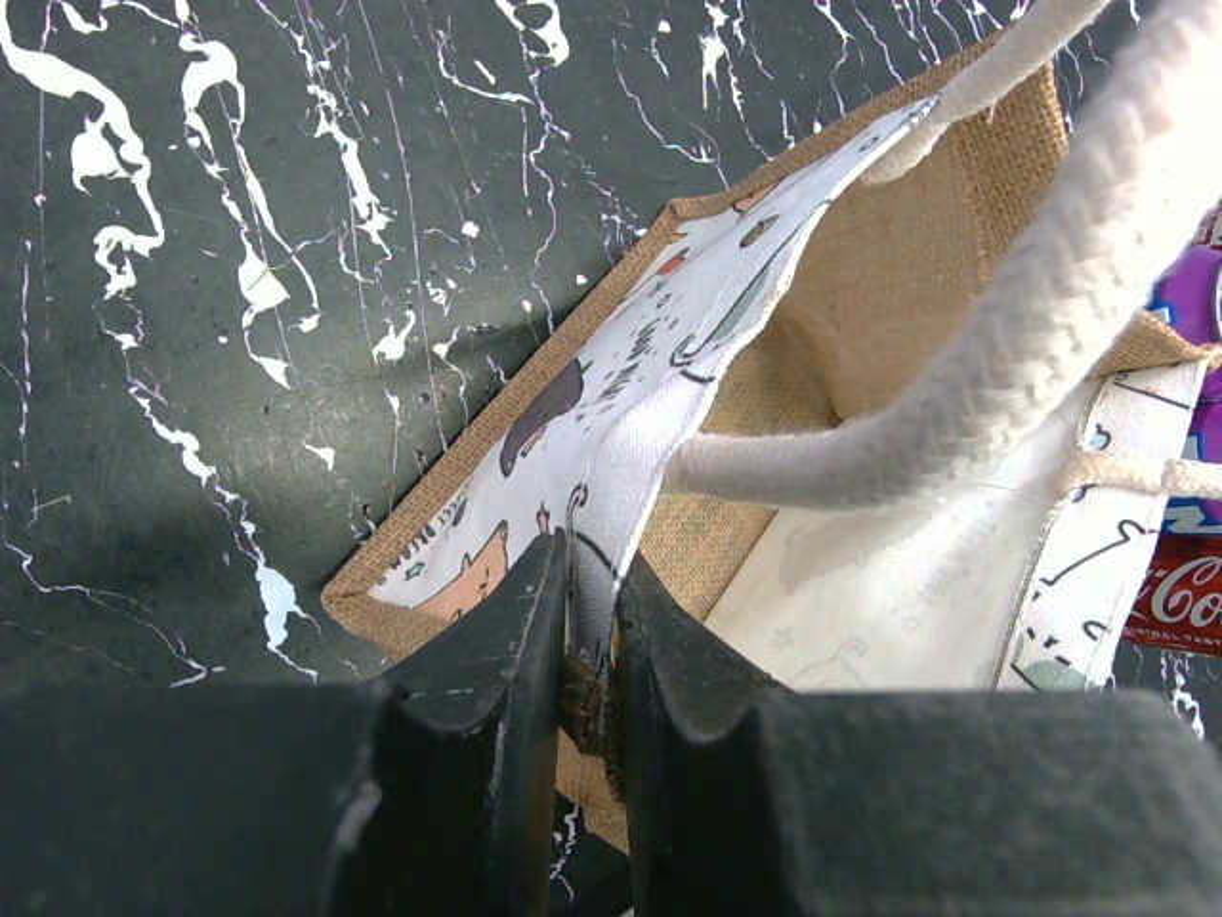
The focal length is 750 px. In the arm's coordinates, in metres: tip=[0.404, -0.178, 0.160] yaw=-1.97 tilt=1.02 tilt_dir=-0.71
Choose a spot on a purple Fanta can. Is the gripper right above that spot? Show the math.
Purple Fanta can: at (1186, 300)
Spot straight below the gripper: (483, 547)
Gap right in the image ≈ 0.283 m
Gap up in the image ≈ 0.098 m
Image right, in the arm's axes = (cos(yaw), sin(yaw)) = (cos(-1.97), sin(-1.97)) = (-0.389, -0.921)
Image up, in the arm's axes = (-sin(yaw), cos(yaw)) = (0.921, -0.389)
Move = gap right × image right + gap up × image up = 0.283 × (-0.389, -0.921) + 0.098 × (0.921, -0.389) = (-0.020, -0.299) m
Target = tip + move = (0.404, -0.178) + (-0.020, -0.299) = (0.384, -0.477) m
Length of the move = √((-0.020)² + (-0.299)²) = 0.300 m
Lined up (within 0.02 m)? 0.300 ≥ 0.02, so no
